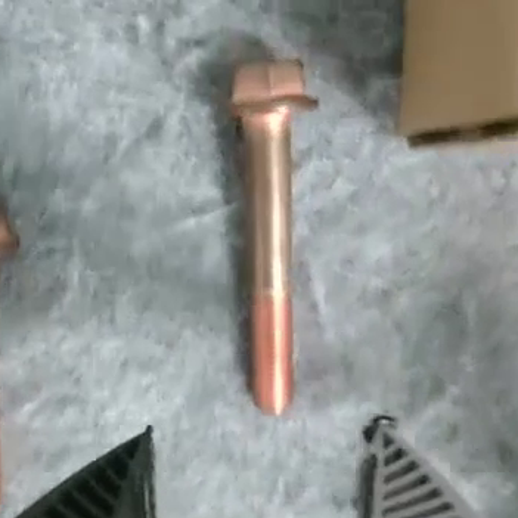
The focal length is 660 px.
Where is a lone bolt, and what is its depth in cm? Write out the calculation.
Location: (266, 242)
Edges: (270, 61), (293, 375)
Size in the image = √((293 − 270)² + (375 − 61)²) = 315 px
Real size ≈ 6.7 cm
Distance from the camera = focal length × real size ÷ size in the image = 660 × 6.7 ÷ 315 = 14.0 cm
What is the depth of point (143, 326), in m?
0.154
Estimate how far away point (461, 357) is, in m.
0.155
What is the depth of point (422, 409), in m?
0.158
